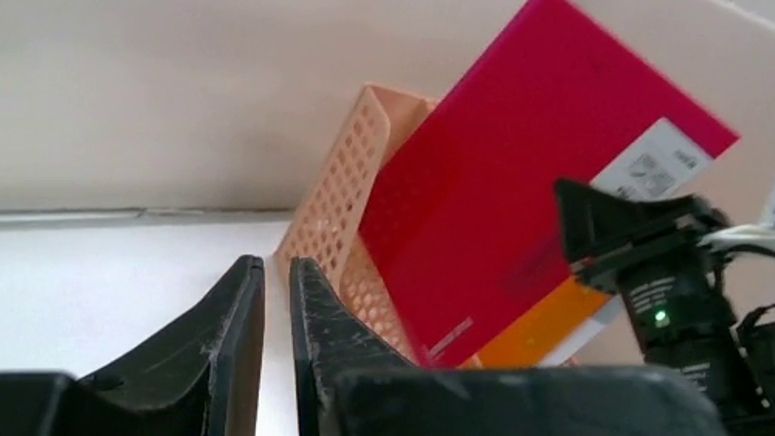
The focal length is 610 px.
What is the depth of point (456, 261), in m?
0.577
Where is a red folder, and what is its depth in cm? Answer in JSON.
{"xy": [555, 103], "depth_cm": 51.6}
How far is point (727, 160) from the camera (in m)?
0.737
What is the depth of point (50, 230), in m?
0.694
